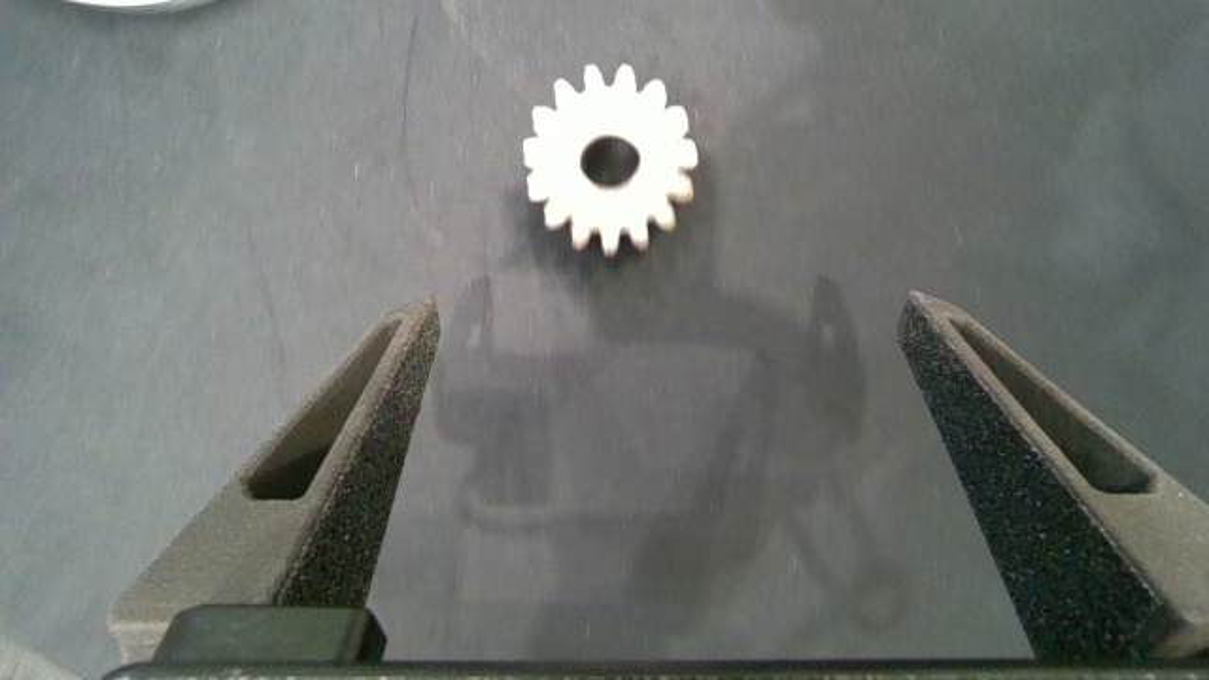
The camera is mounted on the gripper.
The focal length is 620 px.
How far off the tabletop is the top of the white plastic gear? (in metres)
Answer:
~0.025 meters
